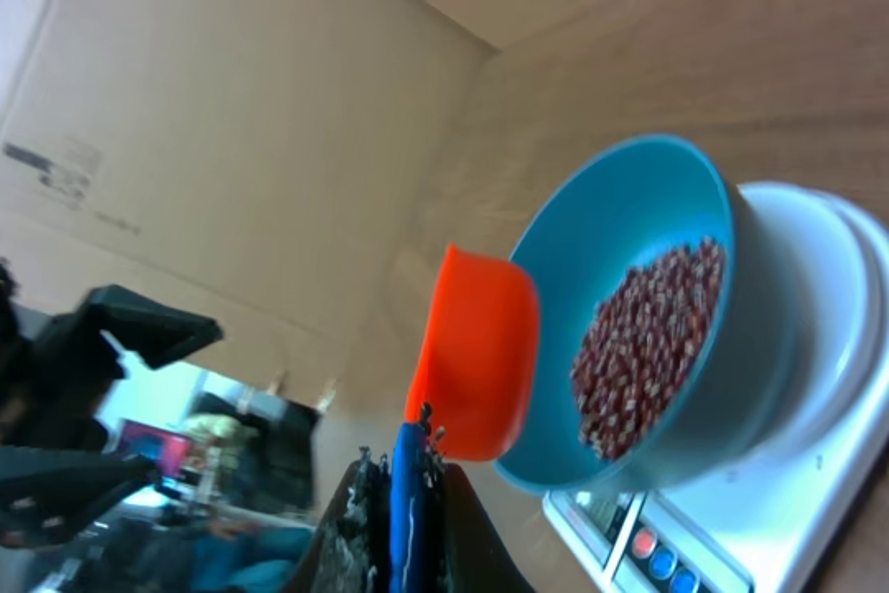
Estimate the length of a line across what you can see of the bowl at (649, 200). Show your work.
True size: about 14.6 cm
Edge pixels: (640, 490), (665, 135)
Apparent size = sqrt((665 - 640)^2 + (490 - 135)^2) = 356 px
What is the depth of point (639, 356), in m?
0.271
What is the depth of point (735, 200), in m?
0.187
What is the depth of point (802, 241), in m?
0.220
